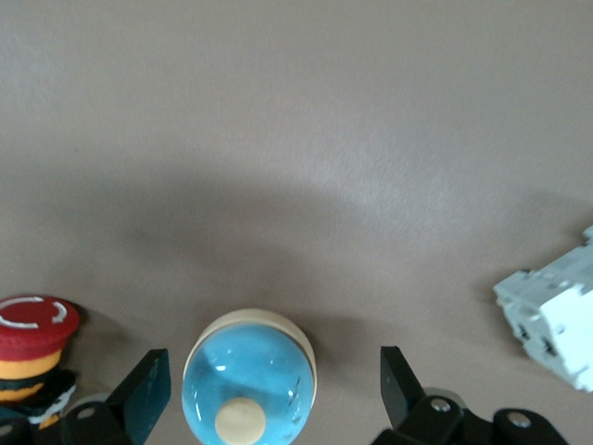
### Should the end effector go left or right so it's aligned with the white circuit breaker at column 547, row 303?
right

